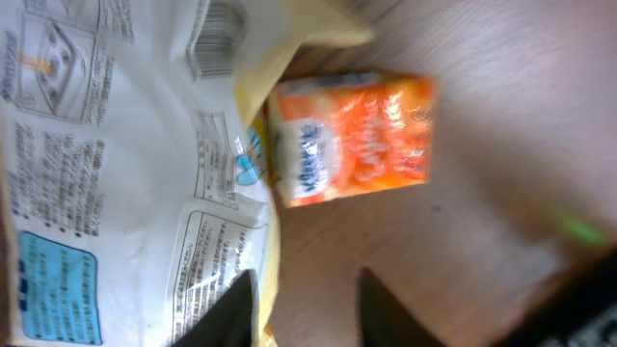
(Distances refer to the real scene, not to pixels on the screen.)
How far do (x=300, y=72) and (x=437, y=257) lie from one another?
0.166 meters

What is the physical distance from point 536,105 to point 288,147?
0.160 meters

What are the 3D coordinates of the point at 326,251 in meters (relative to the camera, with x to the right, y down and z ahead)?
(0.011, 0.048, 0.197)

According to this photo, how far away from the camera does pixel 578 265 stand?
0.283 metres

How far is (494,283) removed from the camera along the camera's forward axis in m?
0.260

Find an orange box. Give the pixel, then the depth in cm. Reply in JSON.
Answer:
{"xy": [352, 140], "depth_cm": 14.8}

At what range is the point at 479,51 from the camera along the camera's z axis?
166 mm

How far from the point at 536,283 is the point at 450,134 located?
19.5 cm

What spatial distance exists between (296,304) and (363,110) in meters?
0.138

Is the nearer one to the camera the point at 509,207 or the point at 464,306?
the point at 509,207

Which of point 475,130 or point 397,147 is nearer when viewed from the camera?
point 397,147

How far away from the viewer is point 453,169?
195mm

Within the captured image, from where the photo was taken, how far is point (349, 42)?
0.146m

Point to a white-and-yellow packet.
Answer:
(115, 173)

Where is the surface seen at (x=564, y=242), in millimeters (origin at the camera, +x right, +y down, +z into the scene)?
(215, 58, 261)

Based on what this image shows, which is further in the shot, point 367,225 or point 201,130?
point 367,225

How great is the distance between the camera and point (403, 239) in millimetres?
210

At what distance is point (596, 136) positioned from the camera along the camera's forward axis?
217 millimetres

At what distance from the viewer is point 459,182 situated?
0.201 m
